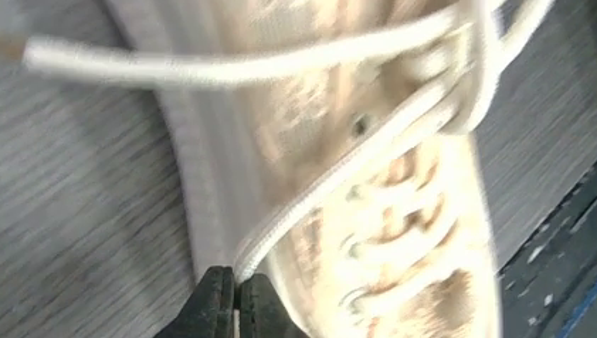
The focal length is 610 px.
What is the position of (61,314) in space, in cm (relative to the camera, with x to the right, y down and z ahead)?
(-6.5, 4.0, 16.0)

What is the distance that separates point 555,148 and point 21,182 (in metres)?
0.260

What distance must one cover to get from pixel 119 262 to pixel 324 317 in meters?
0.061

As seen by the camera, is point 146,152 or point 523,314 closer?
point 146,152

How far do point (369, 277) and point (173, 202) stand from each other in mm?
62

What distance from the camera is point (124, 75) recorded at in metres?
0.161

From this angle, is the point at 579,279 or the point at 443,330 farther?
the point at 579,279

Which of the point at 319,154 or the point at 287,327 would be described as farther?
the point at 319,154

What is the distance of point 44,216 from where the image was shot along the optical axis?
0.156m

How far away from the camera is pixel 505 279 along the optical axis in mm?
296

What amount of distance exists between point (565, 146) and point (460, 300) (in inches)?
6.42

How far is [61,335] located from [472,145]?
19.0cm

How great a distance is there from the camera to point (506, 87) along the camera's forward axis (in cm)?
29.1

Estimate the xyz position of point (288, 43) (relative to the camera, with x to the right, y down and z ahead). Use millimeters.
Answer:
(-2, -26, 133)

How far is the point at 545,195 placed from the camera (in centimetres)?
31.5

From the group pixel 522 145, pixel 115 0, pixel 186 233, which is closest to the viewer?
pixel 115 0

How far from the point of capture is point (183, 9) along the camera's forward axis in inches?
5.58

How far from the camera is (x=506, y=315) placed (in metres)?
0.297

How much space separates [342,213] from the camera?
0.495 feet

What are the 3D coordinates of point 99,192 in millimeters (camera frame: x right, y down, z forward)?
(-55, 7, 166)

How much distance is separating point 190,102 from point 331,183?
0.046m

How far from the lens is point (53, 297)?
15.8 centimetres

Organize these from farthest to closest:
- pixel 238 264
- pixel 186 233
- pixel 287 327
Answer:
pixel 186 233 → pixel 238 264 → pixel 287 327
